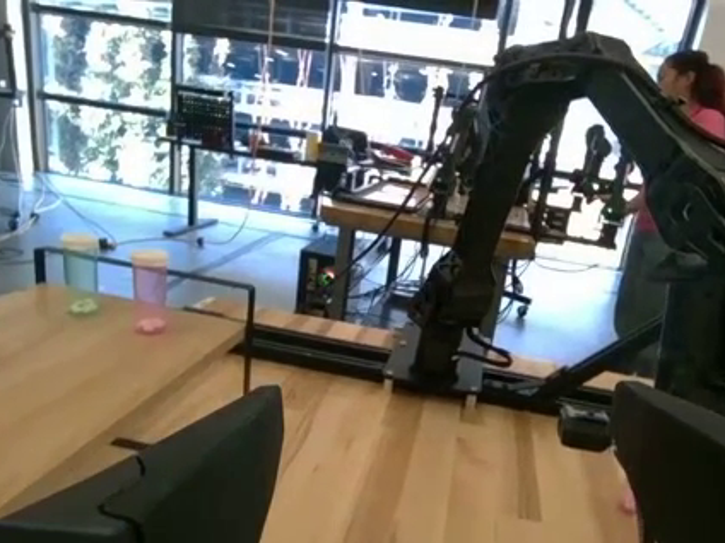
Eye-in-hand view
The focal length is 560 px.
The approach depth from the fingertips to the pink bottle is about 11.9 inches.
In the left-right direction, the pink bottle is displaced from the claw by 7.7 inches left.
